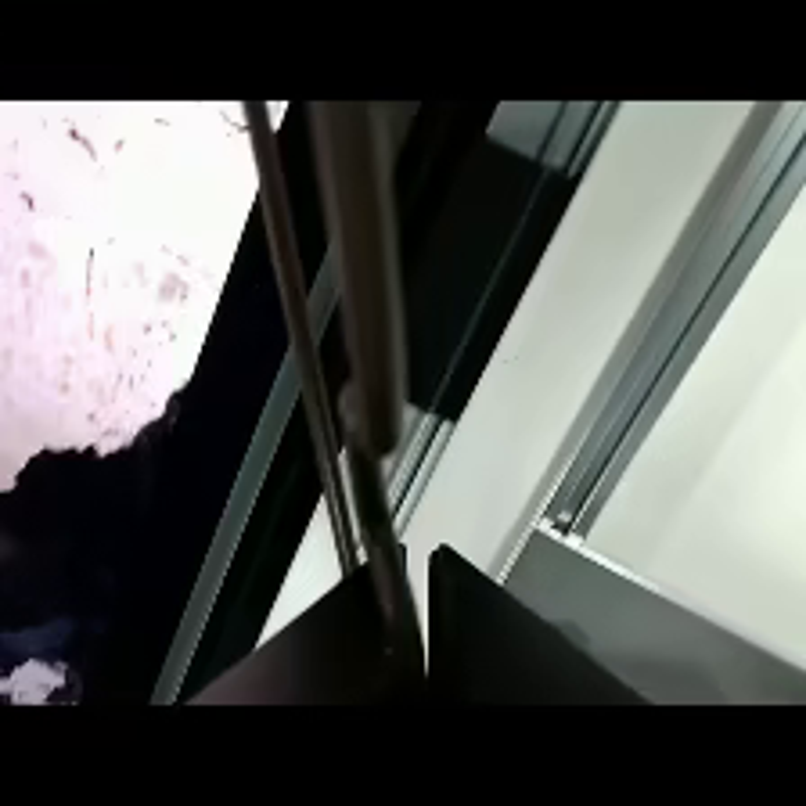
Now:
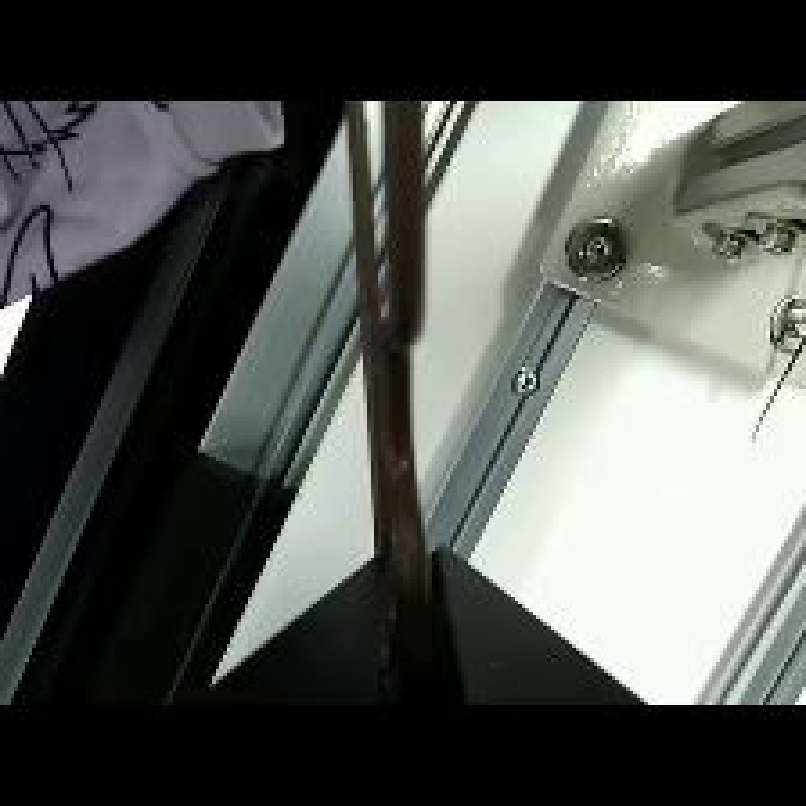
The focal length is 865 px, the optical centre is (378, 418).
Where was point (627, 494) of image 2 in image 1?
out of view
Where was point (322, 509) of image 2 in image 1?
[593, 195]
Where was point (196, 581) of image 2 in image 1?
[459, 273]
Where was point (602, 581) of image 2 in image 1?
out of view
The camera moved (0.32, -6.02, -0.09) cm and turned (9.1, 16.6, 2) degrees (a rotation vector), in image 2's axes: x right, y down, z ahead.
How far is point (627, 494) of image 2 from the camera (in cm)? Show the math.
Match in image 1: out of view, so can't triangulate
Depth ≈ 30.3 cm
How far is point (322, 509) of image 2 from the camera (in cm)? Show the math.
Match in image 1: (593, 195)
Lens distortion: small
Corrected for the turn = (593, 195) rotated by (-9.1, -16.6, -2) degrees = (330, 339)
Parallax in y = 339 - 509 = -170 px
Pixels from centre = 339 - 418 = -79 px
Depth = (focal length * move down - pixels from centre * move ahead) / parallax = (865 * (-6.02) - (-79) * (-0.09)) / (-170) = (-5207.3 - 7.11) / (-170) = -5214.41 / (-170) = 30.7 cm
